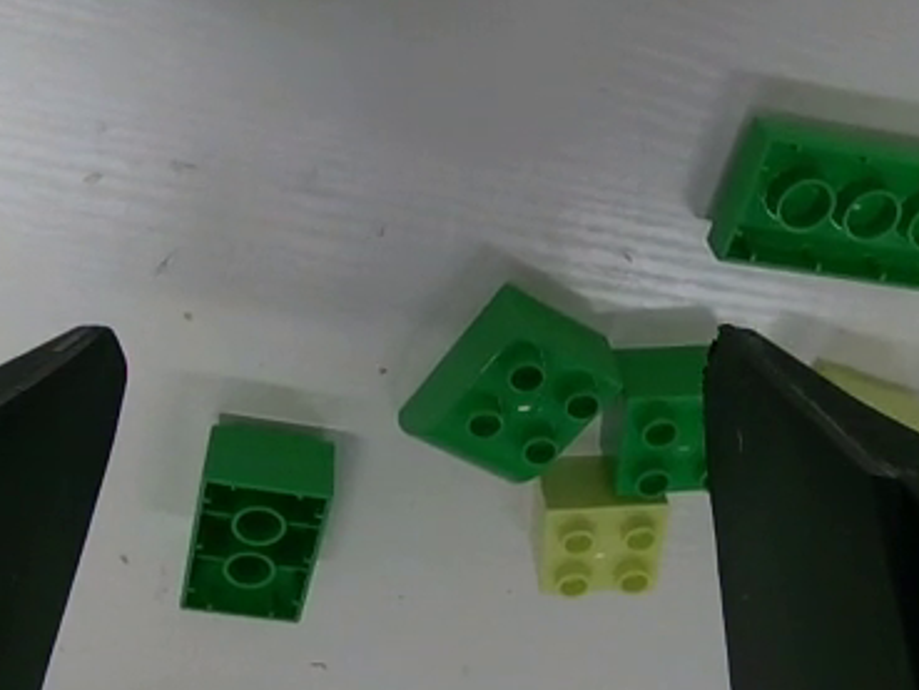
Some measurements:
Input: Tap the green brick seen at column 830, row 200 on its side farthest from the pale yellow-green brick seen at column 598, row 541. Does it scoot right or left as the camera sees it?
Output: left
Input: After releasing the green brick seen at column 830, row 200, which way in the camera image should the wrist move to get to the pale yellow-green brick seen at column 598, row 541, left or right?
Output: left
